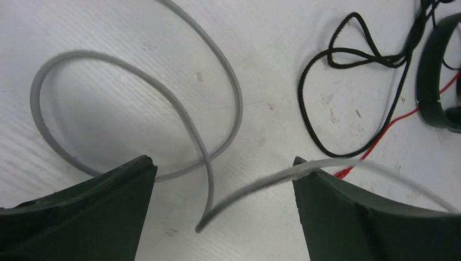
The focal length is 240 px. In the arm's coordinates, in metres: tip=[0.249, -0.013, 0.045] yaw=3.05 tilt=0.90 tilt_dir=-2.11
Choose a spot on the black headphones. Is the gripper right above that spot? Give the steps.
Black headphones: pixel (446, 119)
Where the gripper would land: (199, 150)
Error right in the image ~ 0.338 m
Error up in the image ~ 0.020 m
Image right, in the arm's axes = (cos(yaw), sin(yaw)) = (cos(3.05), sin(3.05)) = (-0.996, 0.091)
Image up, in the arm's axes = (-sin(yaw), cos(yaw)) = (-0.091, -0.996)
Move = error right * image right + error up * image up = 0.338 * (-0.996, 0.091) + 0.020 * (-0.091, -0.996) = (-0.338, 0.011) m
Target = tip + move = (0.249, -0.013) + (-0.338, 0.011) = (-0.089, -0.002) m
Length of the move = sqrt((-0.338)**2 + 0.011**2) = 0.338 m
Lined up (within 0.02 m)? 0.338 >= 0.02, so no
